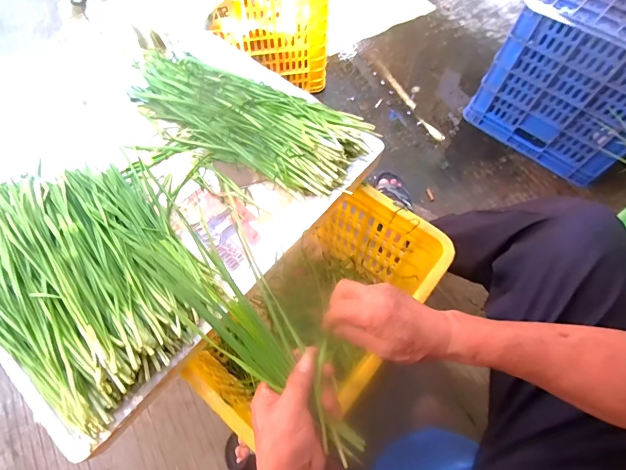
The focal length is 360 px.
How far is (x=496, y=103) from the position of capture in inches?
40.73

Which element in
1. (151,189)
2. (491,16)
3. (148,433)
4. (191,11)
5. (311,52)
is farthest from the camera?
(491,16)

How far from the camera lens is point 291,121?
550 millimetres

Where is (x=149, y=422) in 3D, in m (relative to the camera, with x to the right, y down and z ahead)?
(-0.354, 0.403, 0.760)

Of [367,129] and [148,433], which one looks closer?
[367,129]

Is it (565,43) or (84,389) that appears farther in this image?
(565,43)

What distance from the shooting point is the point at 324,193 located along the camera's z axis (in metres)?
0.539

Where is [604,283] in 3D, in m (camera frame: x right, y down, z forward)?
(0.348, 0.058, 0.451)

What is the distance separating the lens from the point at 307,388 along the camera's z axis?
0.371m

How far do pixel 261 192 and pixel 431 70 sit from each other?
1.101m

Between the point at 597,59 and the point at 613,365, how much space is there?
753 mm

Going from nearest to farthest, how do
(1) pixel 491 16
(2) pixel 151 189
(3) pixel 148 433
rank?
(2) pixel 151 189
(3) pixel 148 433
(1) pixel 491 16

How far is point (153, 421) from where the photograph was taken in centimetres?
76.2

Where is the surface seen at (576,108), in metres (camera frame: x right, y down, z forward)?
(0.632, -0.305, 0.902)

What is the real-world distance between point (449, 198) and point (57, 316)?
36.46 inches

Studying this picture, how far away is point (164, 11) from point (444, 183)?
3.542ft

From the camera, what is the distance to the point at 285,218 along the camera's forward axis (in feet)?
1.798

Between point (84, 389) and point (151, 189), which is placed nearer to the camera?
point (84, 389)

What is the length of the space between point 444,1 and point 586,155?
2.598 feet

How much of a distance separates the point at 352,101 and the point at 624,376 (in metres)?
1.004

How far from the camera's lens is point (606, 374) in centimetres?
34.7

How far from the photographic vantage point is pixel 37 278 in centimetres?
41.5

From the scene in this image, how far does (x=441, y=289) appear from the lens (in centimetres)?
90.8
